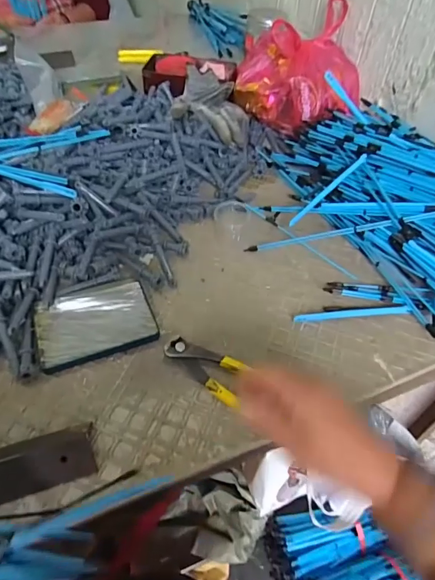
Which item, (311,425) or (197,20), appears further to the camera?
(197,20)

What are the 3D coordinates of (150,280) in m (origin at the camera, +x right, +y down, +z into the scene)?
(-0.084, -0.012, 0.503)

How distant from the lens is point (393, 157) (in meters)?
0.551

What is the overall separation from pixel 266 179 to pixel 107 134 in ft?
0.854

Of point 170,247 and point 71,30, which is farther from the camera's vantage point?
point 71,30

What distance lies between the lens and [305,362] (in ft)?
1.436

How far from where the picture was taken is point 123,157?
61.0cm

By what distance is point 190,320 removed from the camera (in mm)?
471

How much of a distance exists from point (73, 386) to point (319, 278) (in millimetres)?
322

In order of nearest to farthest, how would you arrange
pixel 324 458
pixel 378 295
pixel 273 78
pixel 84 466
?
1. pixel 324 458
2. pixel 84 466
3. pixel 378 295
4. pixel 273 78

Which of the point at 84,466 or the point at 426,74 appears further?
the point at 426,74

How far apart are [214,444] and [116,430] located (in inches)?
3.75

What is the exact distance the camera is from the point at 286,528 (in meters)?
0.819

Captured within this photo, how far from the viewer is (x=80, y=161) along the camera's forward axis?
1.894 feet

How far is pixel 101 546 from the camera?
2.985ft

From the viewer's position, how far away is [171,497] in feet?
3.135

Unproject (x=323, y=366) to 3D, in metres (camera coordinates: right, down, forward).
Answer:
(0.114, 0.082, 0.436)

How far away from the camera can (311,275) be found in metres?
0.528

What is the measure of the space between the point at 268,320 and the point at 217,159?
323 millimetres

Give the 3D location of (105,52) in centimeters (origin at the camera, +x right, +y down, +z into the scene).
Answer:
(-32.5, -69.0, 116.9)

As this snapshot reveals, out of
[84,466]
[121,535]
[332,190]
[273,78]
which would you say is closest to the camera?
[84,466]

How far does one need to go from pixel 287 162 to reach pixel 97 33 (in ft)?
2.922

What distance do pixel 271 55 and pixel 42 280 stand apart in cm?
54.7
